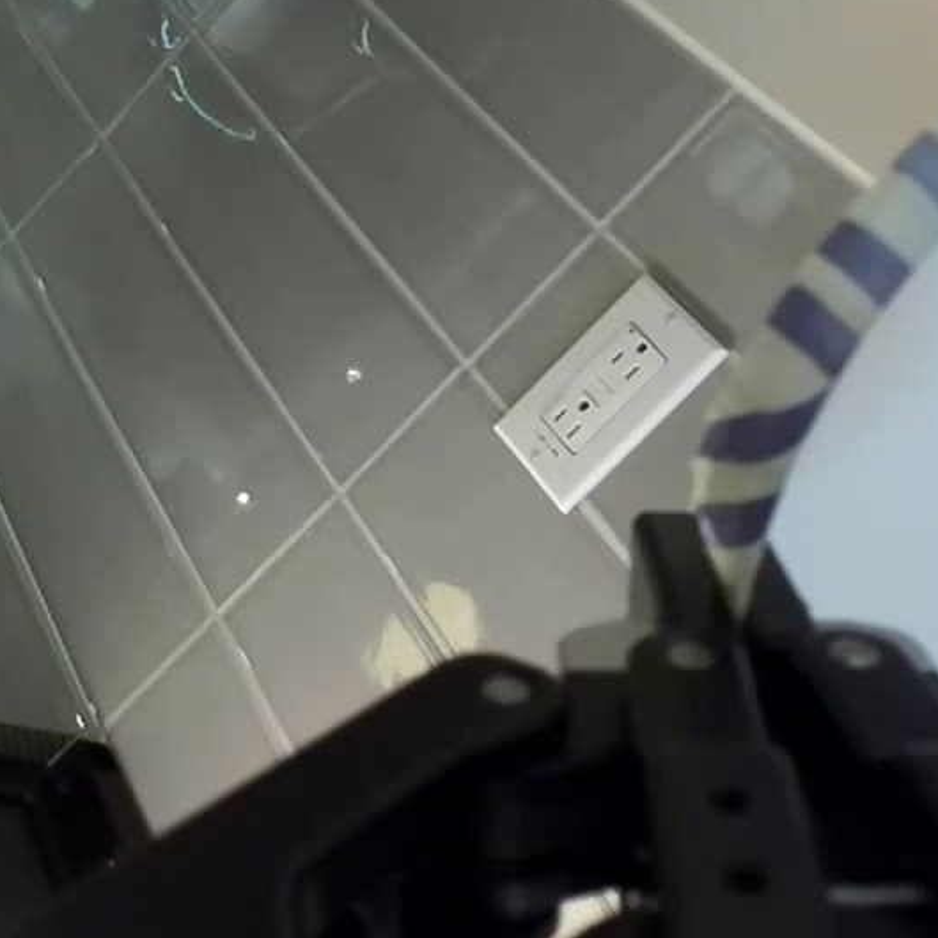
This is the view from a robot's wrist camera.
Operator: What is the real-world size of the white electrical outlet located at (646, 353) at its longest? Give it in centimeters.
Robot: about 12.0 centimeters
